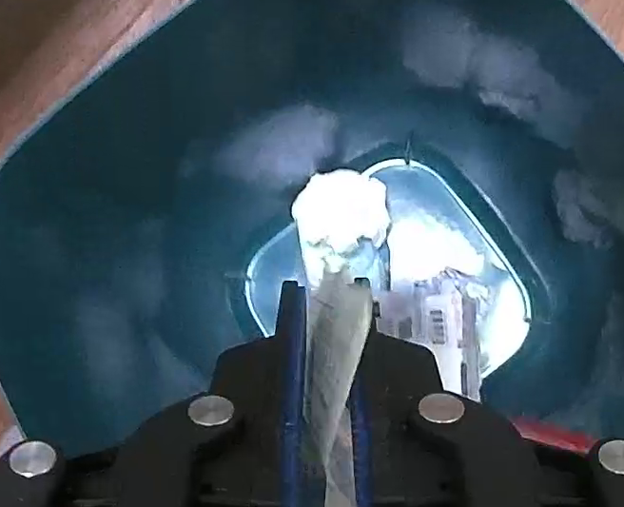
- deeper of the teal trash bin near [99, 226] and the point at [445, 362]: the point at [445, 362]
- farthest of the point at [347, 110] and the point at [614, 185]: the point at [347, 110]
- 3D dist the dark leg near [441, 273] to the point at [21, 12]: dark leg not found
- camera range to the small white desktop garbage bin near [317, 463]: no small white desktop garbage bin in view
